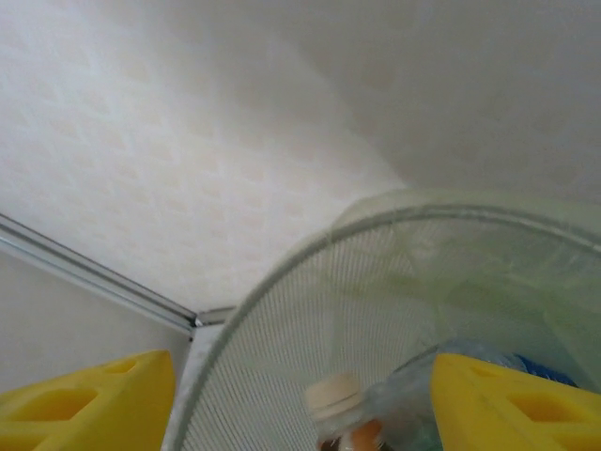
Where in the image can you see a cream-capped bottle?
(333,396)

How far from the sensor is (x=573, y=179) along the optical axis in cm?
33.3

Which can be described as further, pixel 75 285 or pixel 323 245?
pixel 75 285

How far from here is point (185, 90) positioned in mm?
306

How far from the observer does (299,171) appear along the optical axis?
0.37 metres

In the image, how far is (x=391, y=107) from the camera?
29.3cm

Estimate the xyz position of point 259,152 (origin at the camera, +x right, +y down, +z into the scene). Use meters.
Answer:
(-0.039, -0.073, 0.354)

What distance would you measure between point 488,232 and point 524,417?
137 mm

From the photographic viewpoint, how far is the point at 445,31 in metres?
0.24

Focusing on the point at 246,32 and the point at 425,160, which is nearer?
the point at 246,32

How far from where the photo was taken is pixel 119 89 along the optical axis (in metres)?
0.31

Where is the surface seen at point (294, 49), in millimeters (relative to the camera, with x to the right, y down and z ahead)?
(-4, -128, 263)

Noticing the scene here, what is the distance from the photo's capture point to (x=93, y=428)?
0.197 feet

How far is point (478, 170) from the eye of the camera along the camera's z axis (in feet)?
1.11

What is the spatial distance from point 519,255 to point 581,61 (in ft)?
0.54

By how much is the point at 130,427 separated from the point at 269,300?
175mm

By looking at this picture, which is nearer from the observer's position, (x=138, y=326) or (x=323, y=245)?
(x=323, y=245)

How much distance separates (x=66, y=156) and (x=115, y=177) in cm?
5.3
